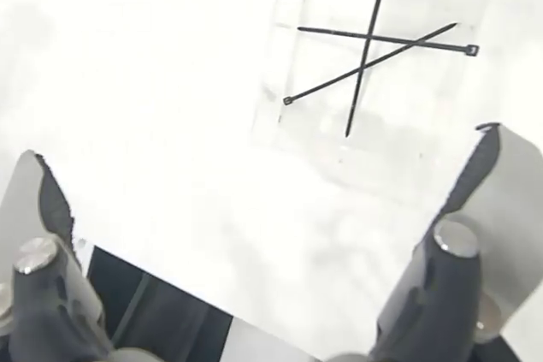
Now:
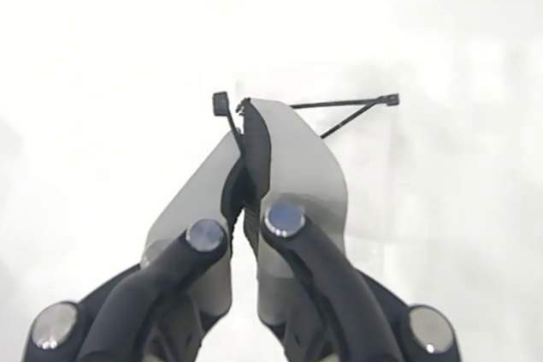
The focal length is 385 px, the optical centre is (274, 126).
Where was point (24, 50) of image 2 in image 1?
out of view
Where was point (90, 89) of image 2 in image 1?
out of view
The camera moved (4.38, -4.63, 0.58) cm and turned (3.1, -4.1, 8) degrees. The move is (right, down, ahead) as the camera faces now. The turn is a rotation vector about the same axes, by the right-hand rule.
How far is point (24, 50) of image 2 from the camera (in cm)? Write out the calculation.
In image 1: out of view, so can't triangulate
Depth ≈ 29.0 cm
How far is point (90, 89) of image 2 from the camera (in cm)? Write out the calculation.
In image 1: out of view, so can't triangulate
Depth ≈ 27.1 cm
